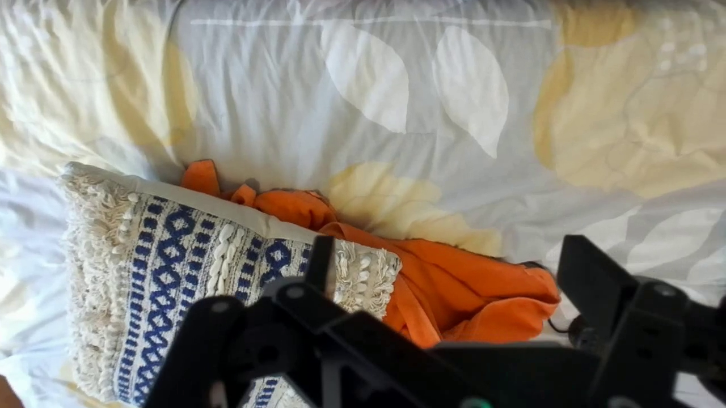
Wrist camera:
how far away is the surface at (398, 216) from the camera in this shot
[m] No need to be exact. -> 0.68 m.
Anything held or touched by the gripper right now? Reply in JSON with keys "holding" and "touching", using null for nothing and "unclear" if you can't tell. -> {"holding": null, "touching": "unclear"}
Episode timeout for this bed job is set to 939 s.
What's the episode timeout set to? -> The episode timeout is 939 s.
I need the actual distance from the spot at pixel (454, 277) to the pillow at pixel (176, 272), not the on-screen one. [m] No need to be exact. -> 0.44 m.
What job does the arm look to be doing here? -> It looks like it's handling or tidying items on a bed, though the exact task isn't clear from this frame.
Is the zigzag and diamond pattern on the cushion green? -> No, the pattern on the cushion is navy blue.
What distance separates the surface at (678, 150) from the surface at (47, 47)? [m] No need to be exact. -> 0.89 m.
